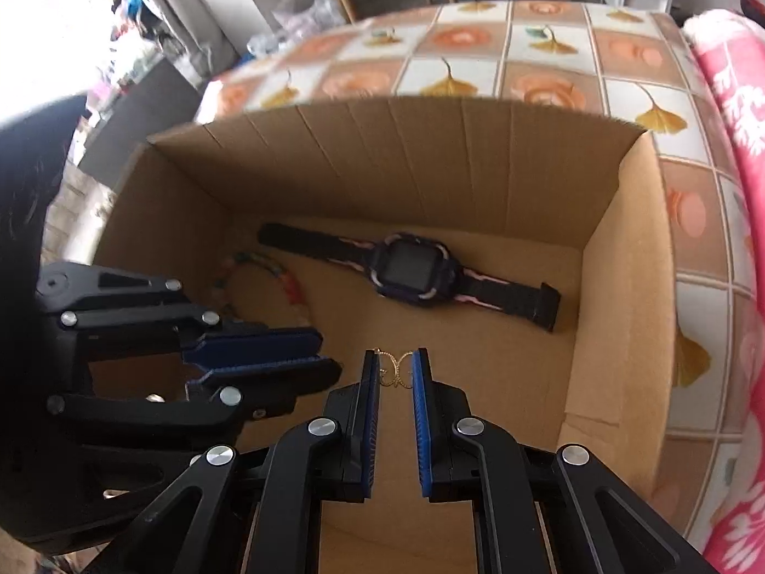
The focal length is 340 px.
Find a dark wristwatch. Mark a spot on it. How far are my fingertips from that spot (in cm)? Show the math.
Where the fingertips would meet: pixel (404, 374), depth ≈ 12.9 cm
Dark wristwatch: pixel (407, 267), depth ≈ 20.1 cm
Forward = object depth - fingertip depth = 20.1 - 12.9 = 7.2 cm
Right of the fingertips ≈ 0.3 cm
Down from the fingertips ≈ -4.4 cm
Total distance = sqrt(forward^2 + right^2 + down^2) = sqrt(7.2^2 + 0.3^2 + (-4.4)^2) = 8.4 cm
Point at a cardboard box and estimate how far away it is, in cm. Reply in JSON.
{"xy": [532, 193], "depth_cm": 15.7}
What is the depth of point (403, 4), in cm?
111.2
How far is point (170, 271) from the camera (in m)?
0.218
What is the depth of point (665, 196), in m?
0.082
